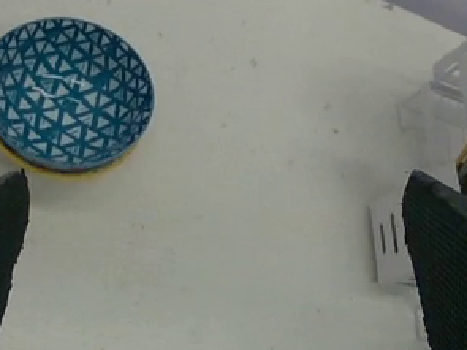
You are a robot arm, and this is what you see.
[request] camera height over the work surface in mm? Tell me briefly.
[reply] It's 446 millimeters up.
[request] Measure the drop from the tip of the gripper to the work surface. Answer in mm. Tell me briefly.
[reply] I'd estimate 318 millimeters.
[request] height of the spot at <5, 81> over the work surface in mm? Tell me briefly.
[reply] It's 38 millimeters up.
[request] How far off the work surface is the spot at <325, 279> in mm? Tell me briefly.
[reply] Its height is 0 millimeters.
